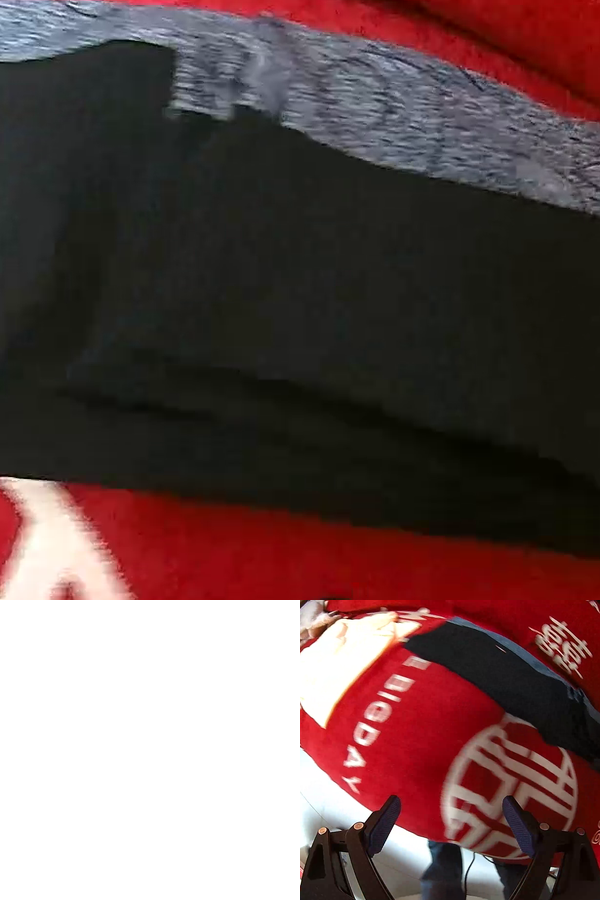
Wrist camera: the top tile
Looking through the camera, the surface at (x=16, y=113) is about 0.207 metres away.
The distance from the camera to the surface at (x=209, y=501) is 0.174 metres.
The camera is separated from the surface at (x=81, y=248) by 0.183 metres.
